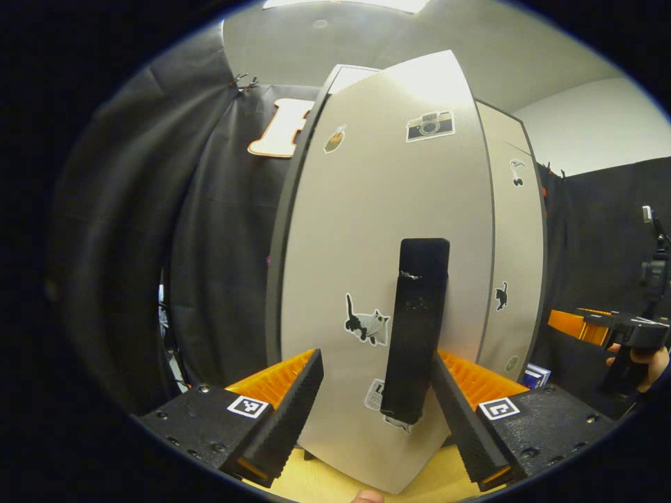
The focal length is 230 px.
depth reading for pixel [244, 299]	60.6 centimeters
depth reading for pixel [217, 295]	58.9 centimeters
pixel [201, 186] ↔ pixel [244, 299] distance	39.7 centimeters
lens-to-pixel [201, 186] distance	56.1 centimeters
